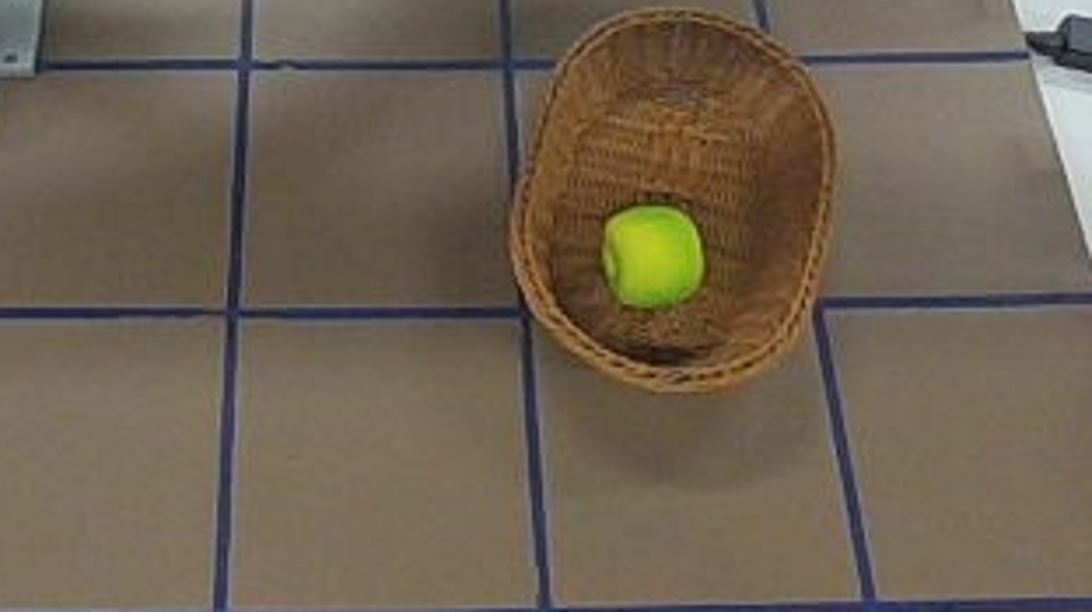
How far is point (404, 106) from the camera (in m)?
1.159
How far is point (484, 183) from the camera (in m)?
1.115
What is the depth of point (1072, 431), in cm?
100.6
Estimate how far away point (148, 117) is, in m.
1.156
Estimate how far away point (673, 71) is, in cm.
115.2
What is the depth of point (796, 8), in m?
1.209
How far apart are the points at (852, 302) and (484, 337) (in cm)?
30.6
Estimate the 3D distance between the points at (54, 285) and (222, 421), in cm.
18.8
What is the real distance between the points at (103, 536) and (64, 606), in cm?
5.6
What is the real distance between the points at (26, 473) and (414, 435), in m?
0.305
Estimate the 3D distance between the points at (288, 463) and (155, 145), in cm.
31.0
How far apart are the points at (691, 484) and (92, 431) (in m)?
0.469
